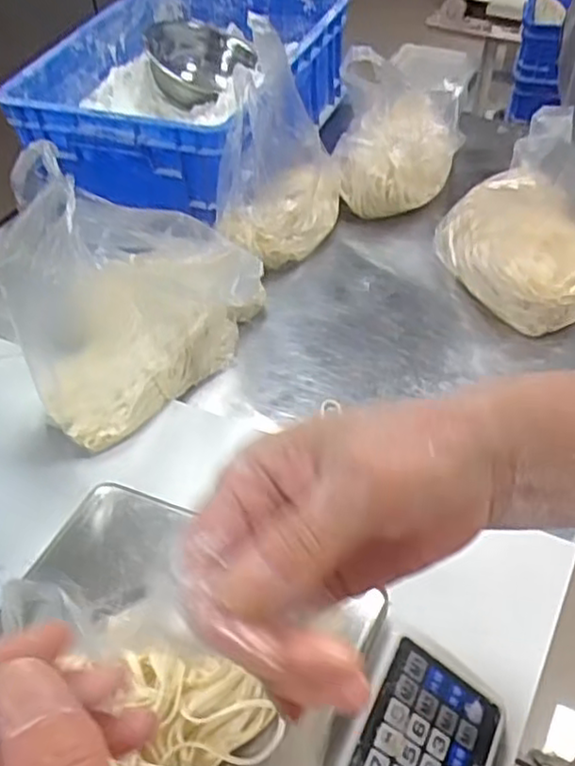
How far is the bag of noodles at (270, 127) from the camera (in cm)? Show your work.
Endpoints: (267, 19), (267, 271)
True size ≈ 28.6 cm
Size in pixels = 271 - 19 = 252 px
Focal length ≈ 690 px
Distance from the camera = focal length * true size / size in pixels = 690 * 28.6 / 252 = 78.3 cm
